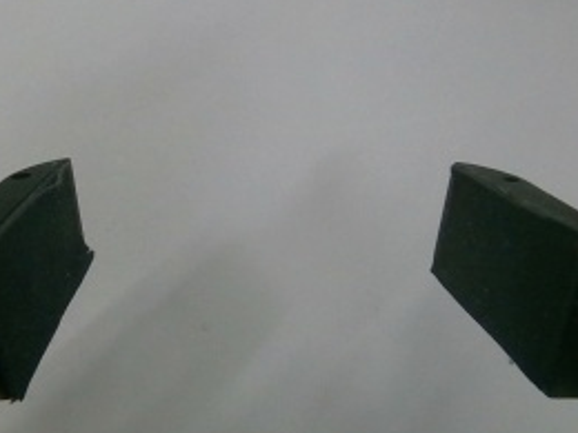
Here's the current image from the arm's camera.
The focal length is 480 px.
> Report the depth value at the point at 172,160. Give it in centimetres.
14.7 cm, roughly.
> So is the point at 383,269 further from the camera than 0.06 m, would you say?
Yes
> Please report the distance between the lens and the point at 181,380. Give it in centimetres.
Approximately 12.3 cm.
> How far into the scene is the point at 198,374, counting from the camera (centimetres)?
About 12.4 cm from the camera.
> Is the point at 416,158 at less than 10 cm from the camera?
No
